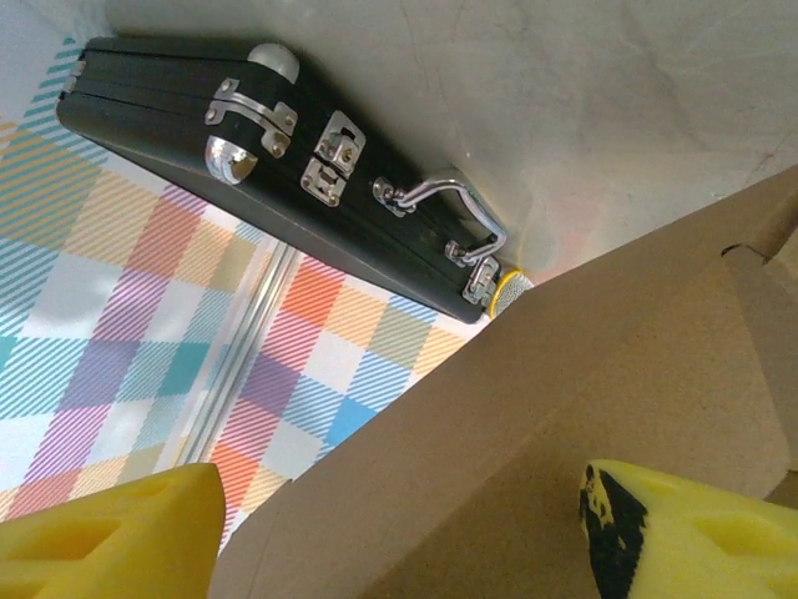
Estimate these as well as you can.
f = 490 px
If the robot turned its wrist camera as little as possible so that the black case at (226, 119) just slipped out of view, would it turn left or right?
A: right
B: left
A
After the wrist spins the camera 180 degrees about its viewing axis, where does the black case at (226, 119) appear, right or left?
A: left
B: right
B
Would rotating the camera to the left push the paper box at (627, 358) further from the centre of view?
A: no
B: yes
B
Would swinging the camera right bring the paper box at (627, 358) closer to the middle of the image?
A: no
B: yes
B
